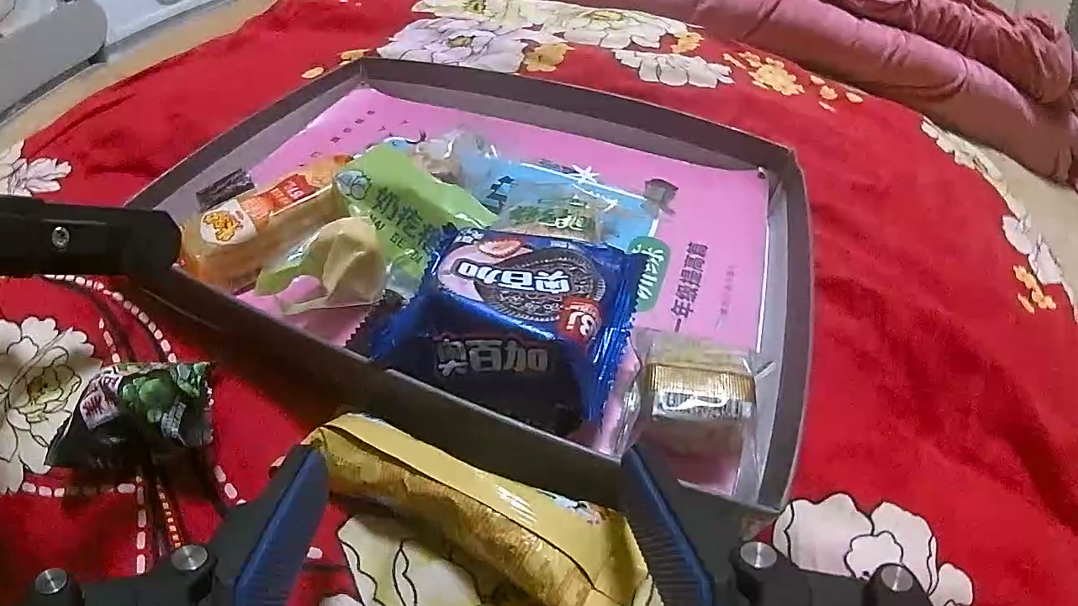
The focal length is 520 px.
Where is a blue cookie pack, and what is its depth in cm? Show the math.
Location: (516, 317)
Endpoints: (419, 286), (623, 354)
Apparent size = √((623 − 419)² + (354 − 286)²) = 215 px
Real size ≈ 6.2 cm
Depth = focal length × real size / apparent size = 520 × 6.2 / 215 = 15.0 cm
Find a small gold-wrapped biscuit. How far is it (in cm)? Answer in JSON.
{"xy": [702, 389], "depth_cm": 13.9}
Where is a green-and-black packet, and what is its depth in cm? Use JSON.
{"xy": [138, 410], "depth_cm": 13.8}
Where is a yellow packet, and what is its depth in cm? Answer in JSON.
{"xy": [507, 528], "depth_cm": 11.5}
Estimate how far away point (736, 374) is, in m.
0.140
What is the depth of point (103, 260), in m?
0.110
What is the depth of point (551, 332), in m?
0.134
